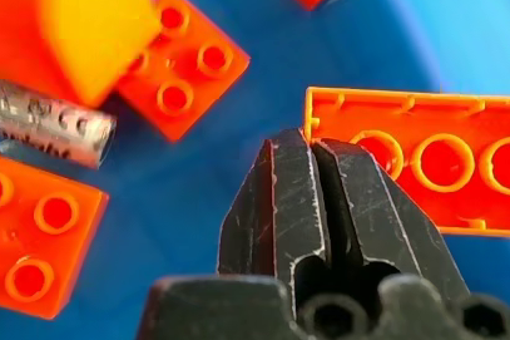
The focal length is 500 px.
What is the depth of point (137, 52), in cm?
12.5
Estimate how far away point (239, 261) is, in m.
0.067
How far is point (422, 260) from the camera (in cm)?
6.5
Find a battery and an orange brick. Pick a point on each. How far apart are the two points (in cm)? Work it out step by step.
Battery: pixel (63, 129), depth ≈ 12.4 cm
Orange brick: pixel (13, 233), depth ≈ 11.5 cm
Difference in the image plane ≈ 2.6 cm
Depth difference = 12.4 - 11.5 = 0.9 cm
Straight-line distance = √(difference in the image plane² + depth difference²) = √(2.6² + 0.9²) = 2.8 cm
